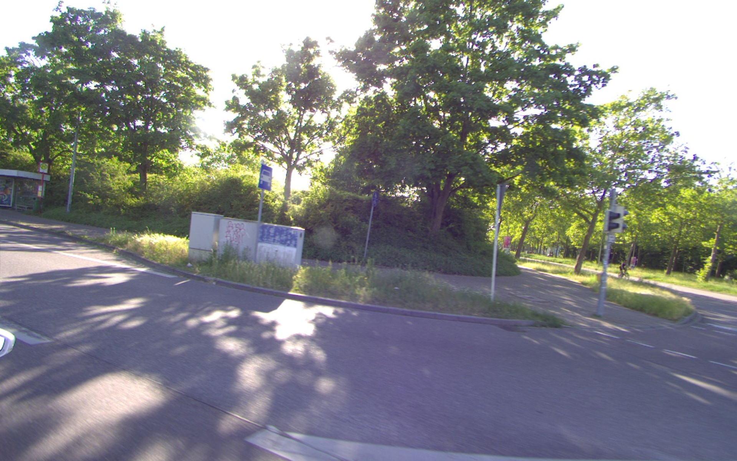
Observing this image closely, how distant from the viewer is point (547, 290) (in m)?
15.3

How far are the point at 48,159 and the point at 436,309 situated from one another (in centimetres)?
3215

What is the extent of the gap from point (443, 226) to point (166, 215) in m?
14.7

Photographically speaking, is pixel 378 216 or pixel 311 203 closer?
pixel 311 203

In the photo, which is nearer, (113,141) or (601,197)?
(113,141)

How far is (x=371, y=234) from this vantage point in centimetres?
1738

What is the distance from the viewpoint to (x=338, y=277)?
10.0 m

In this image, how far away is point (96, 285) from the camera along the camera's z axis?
6.90 m

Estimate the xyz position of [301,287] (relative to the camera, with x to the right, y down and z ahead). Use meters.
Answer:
(-1.57, 1.03, 8.65)

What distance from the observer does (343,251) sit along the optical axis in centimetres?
1529

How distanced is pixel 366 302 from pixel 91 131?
75.0ft

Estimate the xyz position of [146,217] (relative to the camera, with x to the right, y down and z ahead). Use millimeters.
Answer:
(-12000, -1202, 20366)

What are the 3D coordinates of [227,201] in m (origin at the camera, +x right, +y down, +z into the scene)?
(-6.97, -1.83, 18.54)

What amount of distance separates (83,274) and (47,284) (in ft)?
4.11

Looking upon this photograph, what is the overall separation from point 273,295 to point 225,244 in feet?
9.90

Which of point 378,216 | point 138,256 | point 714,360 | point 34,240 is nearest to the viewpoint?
point 714,360

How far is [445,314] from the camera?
7.99m

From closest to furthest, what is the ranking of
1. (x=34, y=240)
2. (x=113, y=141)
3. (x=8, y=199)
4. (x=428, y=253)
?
(x=34, y=240), (x=428, y=253), (x=113, y=141), (x=8, y=199)

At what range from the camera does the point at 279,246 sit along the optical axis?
9.93 metres

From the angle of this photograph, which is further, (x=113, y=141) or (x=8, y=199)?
(x=8, y=199)

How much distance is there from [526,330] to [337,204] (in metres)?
10.1

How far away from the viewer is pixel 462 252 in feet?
65.2

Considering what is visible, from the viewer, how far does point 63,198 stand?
25.7 metres
